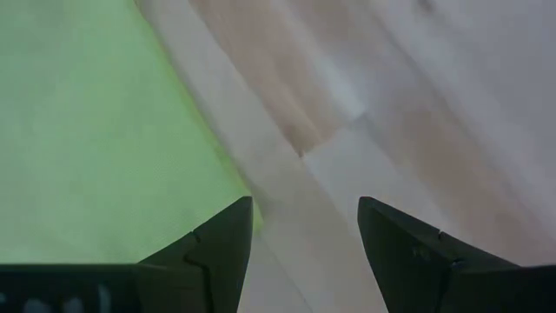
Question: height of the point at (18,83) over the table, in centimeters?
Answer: 0.0 centimeters

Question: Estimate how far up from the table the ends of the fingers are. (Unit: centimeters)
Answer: 4.6 centimeters

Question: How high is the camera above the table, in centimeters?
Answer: 15.6 centimeters

